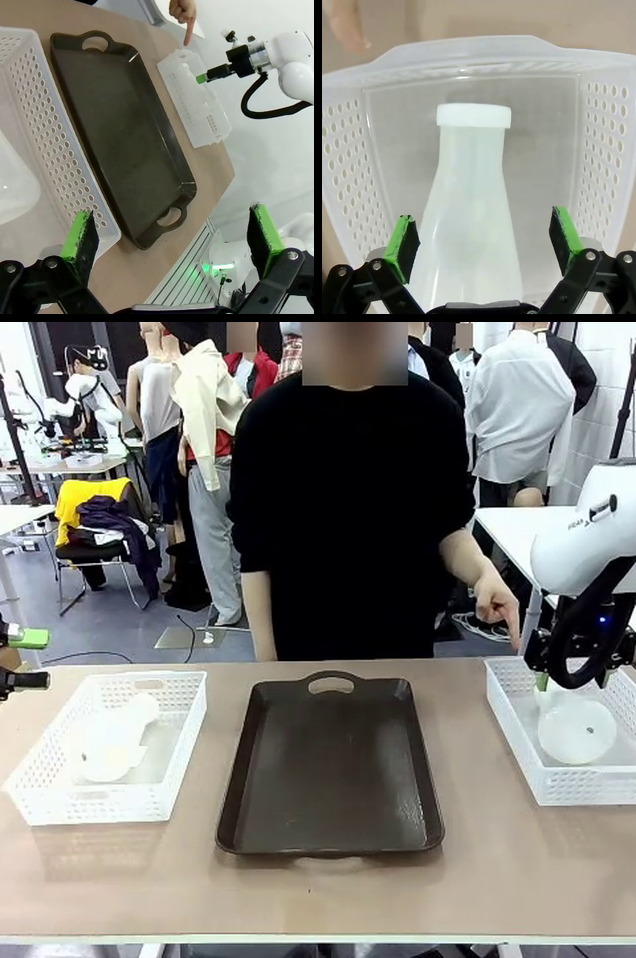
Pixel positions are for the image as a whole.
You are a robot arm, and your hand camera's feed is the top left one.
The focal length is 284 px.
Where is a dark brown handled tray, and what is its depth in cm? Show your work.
Pixel: (124, 142)
Edge pixels: (82, 35), (168, 231)
Apparent size = √((168 − 82)² + (231 − 35)²) = 214 px
Actual size ≈ 39.7 cm
Distance from the camera = focal length × actual size ÷ apparent size = 284 × 39.7 ÷ 214 = 52.7 cm
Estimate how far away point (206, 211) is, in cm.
71.9
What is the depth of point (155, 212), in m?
0.53
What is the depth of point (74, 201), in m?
0.35
